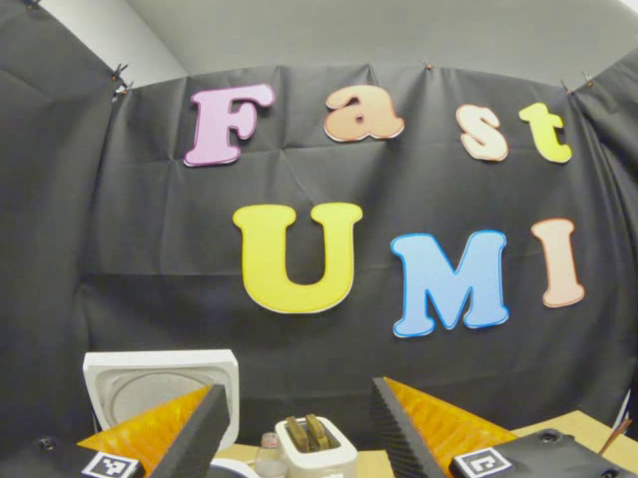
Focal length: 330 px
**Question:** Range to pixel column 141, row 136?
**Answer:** approx. 949 mm

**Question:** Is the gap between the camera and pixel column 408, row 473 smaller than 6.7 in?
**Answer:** yes

